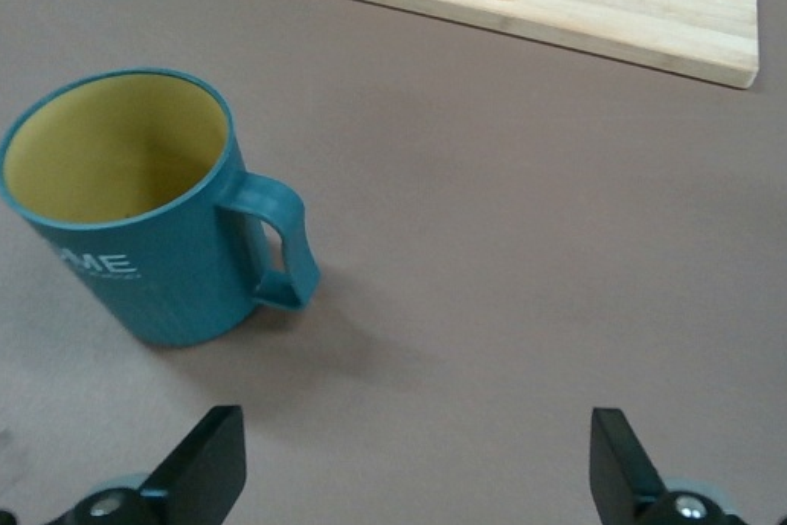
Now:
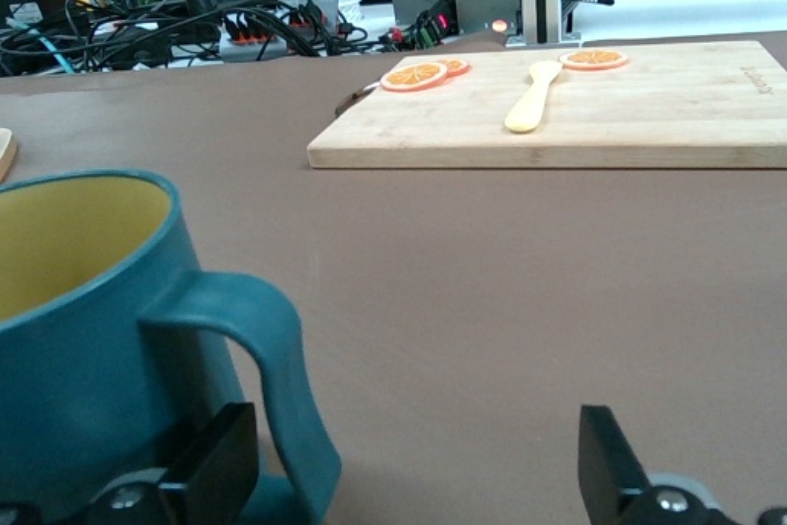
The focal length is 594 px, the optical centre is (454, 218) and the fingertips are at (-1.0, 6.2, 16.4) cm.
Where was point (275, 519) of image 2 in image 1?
[278, 297]
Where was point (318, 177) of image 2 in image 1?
[315, 1]
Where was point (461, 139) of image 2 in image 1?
out of view
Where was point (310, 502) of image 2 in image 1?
[299, 292]
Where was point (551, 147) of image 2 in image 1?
[519, 19]
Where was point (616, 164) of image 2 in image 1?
[569, 44]
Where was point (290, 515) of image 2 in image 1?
[287, 296]
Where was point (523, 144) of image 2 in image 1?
[497, 11]
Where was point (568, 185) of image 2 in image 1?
[524, 58]
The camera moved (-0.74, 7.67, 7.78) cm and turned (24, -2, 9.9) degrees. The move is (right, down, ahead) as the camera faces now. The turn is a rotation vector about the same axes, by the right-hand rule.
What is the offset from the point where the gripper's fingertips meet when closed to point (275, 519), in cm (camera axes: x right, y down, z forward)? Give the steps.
In image 1: (278, 297)
Lens distortion: small
Corrected for the turn = (278, 297) rotated by (-24, 2, -9.9) degrees = (315, 614)
Disparity in y = 614 - 519 = 95 px
Pixels from centre = 614 - 218 = 396 px
Depth = (focal length × move down - pixels from centre × move ahead) / disparity = (594 × 7.67 - 396 × 7.78) / 95 = (4555.98 - 3080.88) / 95 = 1475.1 / 95 = 15.5 cm
Right of the camera = (x - centre x) × depth / focal length = (275 - 454) × 15.5 / 594 = -4.7 cm
Down from the camera = (y - centre y) × depth / focal length = (519 - 218) × 15.5 / 594 = 7.9 cm
Offset = (right, down, depth) - fingertips = (-4.7, 7.9, 15.5) - (-1.0, 6.2, 16.4) = (-3.7, 1.7, -0.9) cm
Would closing now pinch that exact spot? maybe
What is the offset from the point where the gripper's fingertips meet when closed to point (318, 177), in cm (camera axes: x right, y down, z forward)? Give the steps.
In image 1: (315, 1)
Lens distortion: small
Corrected for the turn = (315, 1) rotated by (-24, 2, -9.9) degrees = (331, 282)
Disparity in y = 282 - 177 = 105 px
Pixels from centre = 282 - 218 = 64 px
Depth = (focal length × move down - pixels from centre × move ahead) / disparity = (594 × 7.67 - 64 × 7.78) / 105 = (4555.98 - 497.92) / 105 = 4058.06 / 105 = 38.6 cm
Right of the camera = (x - centre x) × depth / focal length = (318 - 454) × 38.6 / 594 = -8.8 cm
Down from the camera = (y - centre y) × depth / focal length = (177 - 218) × 38.6 / 594 = -2.7 cm
Offset = (right, down, depth) - fingertips = (-8.8, -2.7, 38.6) - (-1.0, 6.2, 16.4) = (-7.8, -8.9, 22.2) cm
Would closing now pinch that exact spot? no
